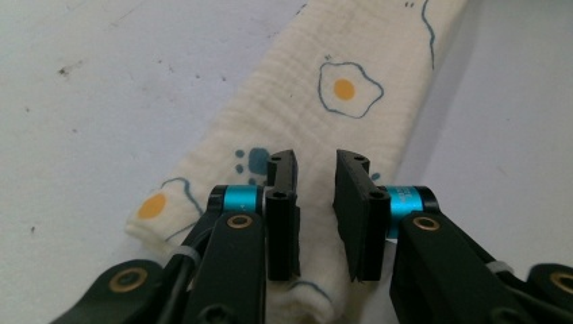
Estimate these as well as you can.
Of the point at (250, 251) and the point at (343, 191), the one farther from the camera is the point at (343, 191).
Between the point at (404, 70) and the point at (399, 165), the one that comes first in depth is the point at (399, 165).
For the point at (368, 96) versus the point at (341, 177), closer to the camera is the point at (341, 177).
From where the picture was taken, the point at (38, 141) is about 138 millimetres away.
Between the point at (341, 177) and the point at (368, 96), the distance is 55 millimetres.
